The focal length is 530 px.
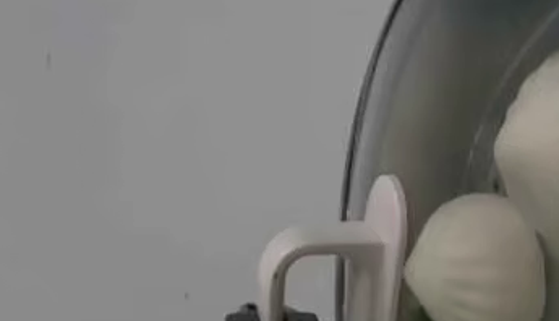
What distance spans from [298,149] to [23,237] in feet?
0.898

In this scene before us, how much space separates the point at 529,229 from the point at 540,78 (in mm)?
85

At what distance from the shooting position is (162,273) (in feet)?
1.649

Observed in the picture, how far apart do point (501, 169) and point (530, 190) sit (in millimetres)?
13

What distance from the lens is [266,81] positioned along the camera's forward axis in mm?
500

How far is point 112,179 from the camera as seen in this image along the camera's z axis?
48.7cm

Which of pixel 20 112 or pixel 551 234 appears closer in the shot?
pixel 551 234

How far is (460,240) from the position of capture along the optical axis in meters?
0.257

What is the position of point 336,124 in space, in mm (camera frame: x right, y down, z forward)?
(52, -34, 512)

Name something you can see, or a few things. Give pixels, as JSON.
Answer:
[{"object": "round glass lid", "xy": [448, 52]}]

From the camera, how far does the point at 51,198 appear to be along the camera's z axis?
1.583ft

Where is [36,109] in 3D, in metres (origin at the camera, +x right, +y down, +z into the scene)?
(-0.222, -0.046, 0.474)

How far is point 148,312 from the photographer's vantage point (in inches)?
19.84

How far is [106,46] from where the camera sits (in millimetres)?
475

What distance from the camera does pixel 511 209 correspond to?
0.843ft

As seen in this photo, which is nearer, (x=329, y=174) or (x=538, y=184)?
(x=538, y=184)

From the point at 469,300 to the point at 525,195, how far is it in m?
0.081

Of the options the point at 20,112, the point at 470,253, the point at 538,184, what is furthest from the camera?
the point at 20,112
